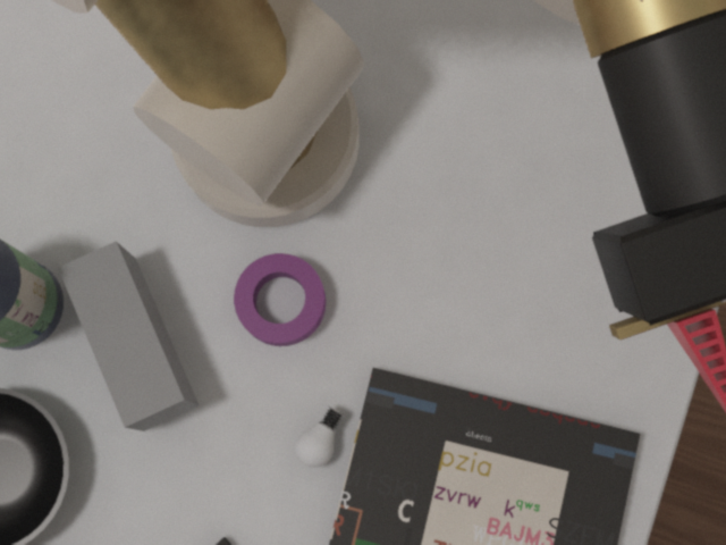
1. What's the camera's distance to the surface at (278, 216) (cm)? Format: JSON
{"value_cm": 69.4}
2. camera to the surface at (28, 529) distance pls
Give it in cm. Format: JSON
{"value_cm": 67.5}
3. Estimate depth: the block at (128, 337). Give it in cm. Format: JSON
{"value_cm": 66.1}
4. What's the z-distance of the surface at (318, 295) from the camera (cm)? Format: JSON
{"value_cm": 69.6}
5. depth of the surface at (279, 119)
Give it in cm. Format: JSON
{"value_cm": 60.5}
